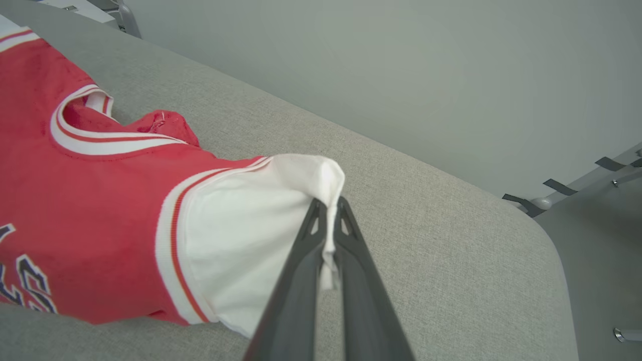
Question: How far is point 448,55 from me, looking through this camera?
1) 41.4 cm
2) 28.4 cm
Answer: 1) 41.4 cm

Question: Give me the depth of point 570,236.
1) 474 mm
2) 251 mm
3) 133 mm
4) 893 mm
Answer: 4) 893 mm

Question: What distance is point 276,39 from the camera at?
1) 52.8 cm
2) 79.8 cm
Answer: 1) 52.8 cm

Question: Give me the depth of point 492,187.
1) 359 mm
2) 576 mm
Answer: 2) 576 mm

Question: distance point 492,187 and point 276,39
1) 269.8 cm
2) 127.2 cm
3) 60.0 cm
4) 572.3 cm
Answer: 3) 60.0 cm

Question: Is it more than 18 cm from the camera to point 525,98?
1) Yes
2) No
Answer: 1) Yes

